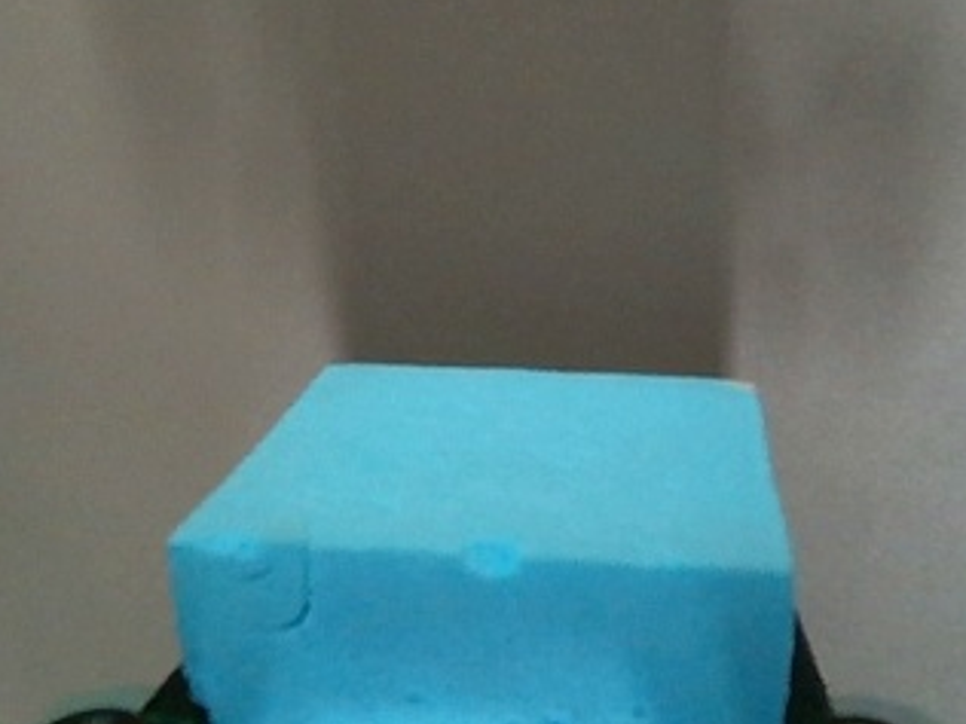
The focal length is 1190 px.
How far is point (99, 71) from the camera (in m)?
0.215
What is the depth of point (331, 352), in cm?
21.7
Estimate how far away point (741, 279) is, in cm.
19.2
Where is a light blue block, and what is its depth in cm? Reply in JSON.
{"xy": [484, 603], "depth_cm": 11.3}
